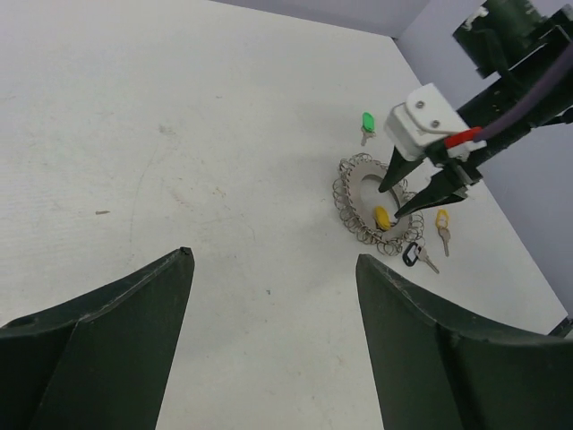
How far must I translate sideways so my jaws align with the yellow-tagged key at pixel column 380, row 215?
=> 5.6 inches right.
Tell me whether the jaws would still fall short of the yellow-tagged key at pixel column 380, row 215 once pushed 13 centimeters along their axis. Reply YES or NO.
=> YES.
